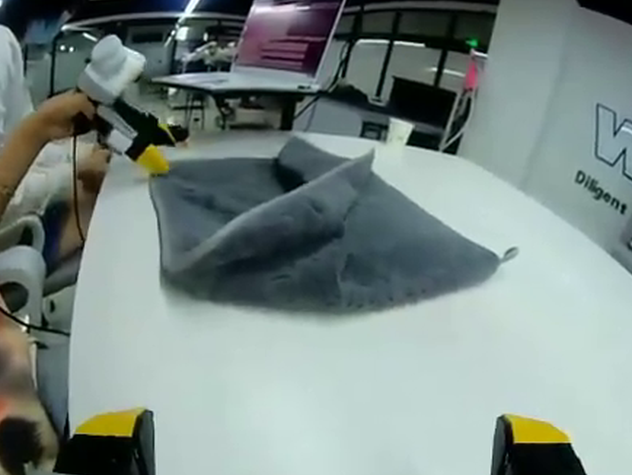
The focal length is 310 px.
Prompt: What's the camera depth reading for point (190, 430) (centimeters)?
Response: I'd estimate 12.0 cm.

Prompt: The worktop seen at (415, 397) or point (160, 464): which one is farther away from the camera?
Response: The worktop seen at (415, 397) is the farther one.

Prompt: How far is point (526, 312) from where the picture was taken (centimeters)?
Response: Roughly 26.1 cm.

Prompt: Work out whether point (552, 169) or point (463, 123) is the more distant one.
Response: I think point (463, 123).

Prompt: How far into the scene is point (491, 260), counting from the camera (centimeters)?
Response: That's 31.6 cm.

